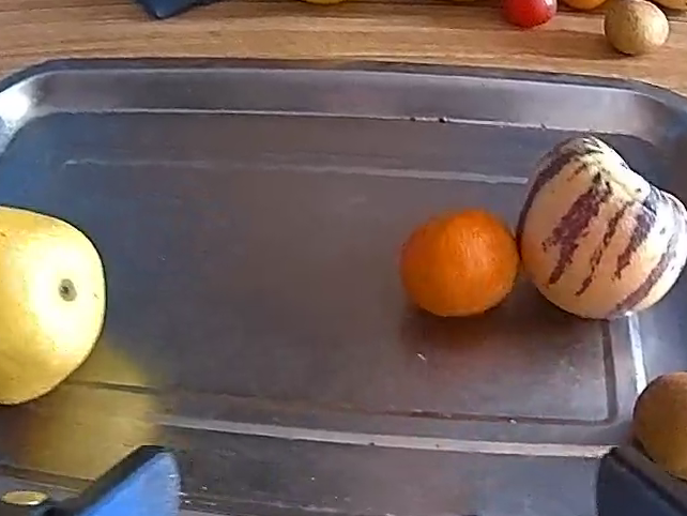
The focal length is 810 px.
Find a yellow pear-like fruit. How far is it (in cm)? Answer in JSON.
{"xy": [26, 301], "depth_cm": 18.5}
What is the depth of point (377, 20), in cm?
35.8
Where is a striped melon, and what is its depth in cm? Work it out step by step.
Position in the image: (604, 231)
Edge pixels: (531, 185), (667, 293)
Size in the image = sqrt((667 - 531)^2 + (293 - 185)^2) = 174 px
Real size ≈ 4.8 cm
Distance = focal length * real size / size in the image = 810 * 4.8 / 174 = 22.3 cm
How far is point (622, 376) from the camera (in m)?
0.220
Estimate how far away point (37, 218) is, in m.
0.200
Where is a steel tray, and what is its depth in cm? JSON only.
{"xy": [272, 108], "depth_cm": 30.5}
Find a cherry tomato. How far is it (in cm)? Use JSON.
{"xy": [529, 1], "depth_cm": 34.3}
